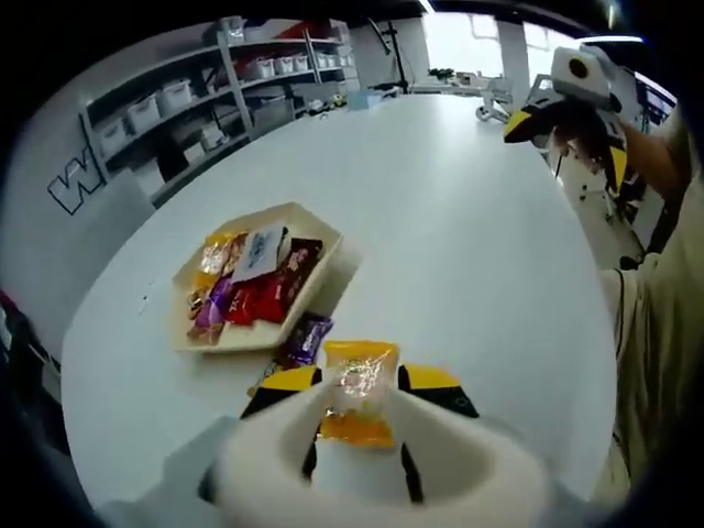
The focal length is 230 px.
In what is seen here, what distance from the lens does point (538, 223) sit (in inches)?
8.52

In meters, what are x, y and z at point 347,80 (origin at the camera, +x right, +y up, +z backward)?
(-0.181, 3.425, -3.311)

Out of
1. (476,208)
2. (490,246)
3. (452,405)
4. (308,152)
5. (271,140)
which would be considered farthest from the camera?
(271,140)

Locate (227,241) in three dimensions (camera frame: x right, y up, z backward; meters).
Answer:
(-0.159, 0.029, -0.252)

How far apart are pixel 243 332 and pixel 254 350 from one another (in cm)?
1.9

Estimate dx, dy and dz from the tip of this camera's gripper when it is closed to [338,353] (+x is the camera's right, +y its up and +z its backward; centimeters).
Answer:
(-1.0, -0.9, -2.5)

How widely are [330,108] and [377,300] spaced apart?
4.601 feet

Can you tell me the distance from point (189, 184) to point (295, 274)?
90.9 cm

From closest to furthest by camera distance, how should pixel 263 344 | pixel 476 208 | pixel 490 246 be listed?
pixel 263 344, pixel 490 246, pixel 476 208

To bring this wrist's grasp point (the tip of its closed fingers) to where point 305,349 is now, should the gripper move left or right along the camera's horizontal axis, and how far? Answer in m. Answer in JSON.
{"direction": "left", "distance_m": 0.036}

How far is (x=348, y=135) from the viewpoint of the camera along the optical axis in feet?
1.950

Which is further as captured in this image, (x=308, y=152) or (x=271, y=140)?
(x=271, y=140)

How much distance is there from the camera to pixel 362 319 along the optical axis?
0.183m

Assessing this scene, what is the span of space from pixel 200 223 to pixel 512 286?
519 millimetres

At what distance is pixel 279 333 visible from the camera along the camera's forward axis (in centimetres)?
15.5

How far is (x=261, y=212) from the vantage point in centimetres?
28.1

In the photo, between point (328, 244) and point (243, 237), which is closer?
point (328, 244)

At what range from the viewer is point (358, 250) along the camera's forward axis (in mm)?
242

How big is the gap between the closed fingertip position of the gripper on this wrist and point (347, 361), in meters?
0.024

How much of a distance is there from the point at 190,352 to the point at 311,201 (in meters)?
0.264

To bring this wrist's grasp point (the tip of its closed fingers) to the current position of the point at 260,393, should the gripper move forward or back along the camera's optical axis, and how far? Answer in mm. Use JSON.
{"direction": "back", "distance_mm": 47}

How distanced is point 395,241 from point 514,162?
33.1 cm

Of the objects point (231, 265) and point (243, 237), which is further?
point (243, 237)

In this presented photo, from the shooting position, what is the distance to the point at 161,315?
22.9cm

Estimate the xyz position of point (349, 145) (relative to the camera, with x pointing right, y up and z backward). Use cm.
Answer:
(-1.9, 29.4, -51.9)

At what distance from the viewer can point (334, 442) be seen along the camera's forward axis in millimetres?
121

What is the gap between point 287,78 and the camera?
7.828ft
